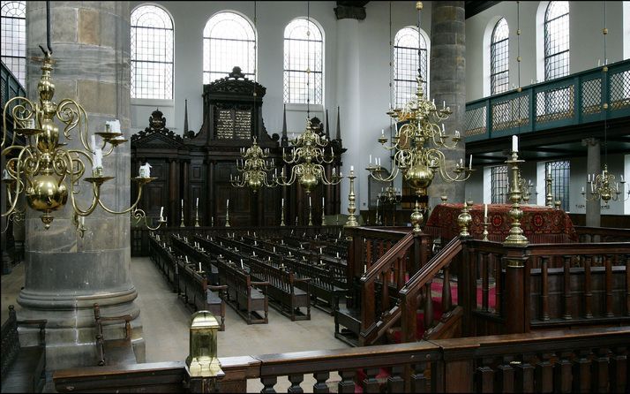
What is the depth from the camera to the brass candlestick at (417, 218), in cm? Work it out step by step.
Opposite edges: (417, 200), (417, 232)
Physical span across the line of sight ~ 38.9 cm
Apparent span = 232 - 200 = 32 px
Focal length ~ 600 px
Depth = focal length * physical span / apparent span = 600 * 38.9 / 32 = 729.4 cm
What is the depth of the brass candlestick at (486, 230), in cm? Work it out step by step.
Opposite edges: (486, 217), (485, 240)
Physical span across the line of sight ~ 28.0 cm
Apparent span = sqrt((486 - 485)**2 + (240 - 217)**2) = 23 px
Depth = focal length * physical span / apparent span = 600 * 28.0 / 23 = 730.4 cm
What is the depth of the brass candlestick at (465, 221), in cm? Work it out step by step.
Opposite edges: (464, 202), (464, 236)
Physical span across the line of sight ~ 36.4 cm
Apparent span = 236 - 202 = 34 px
Depth = focal length * physical span / apparent span = 600 * 36.4 / 34 = 642.4 cm
